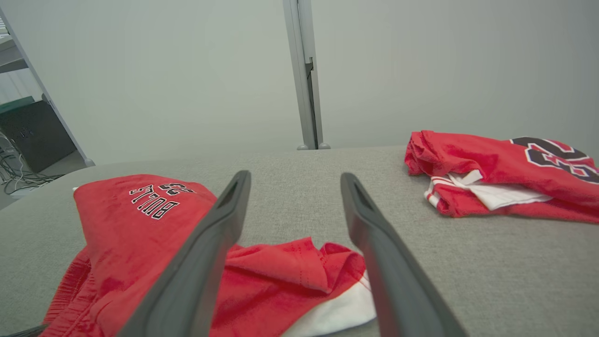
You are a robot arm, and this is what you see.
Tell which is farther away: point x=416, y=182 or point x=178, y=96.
Seen from the camera, of point x=416, y=182 and point x=178, y=96 the further one is point x=178, y=96.
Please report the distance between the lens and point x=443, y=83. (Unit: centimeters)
Point x=443, y=83 has a depth from the camera of 61.2cm.
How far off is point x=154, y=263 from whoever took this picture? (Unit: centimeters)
The distance from the camera to point x=154, y=263 is 19.7cm.
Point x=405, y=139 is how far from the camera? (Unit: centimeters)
The depth of point x=405, y=139 is 70.9cm.
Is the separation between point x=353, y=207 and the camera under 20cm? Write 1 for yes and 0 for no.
1
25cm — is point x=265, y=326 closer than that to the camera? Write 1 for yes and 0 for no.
1
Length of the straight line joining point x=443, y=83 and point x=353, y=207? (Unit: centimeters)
The estimated distance from point x=353, y=207 to point x=443, y=83 is 68.6cm.
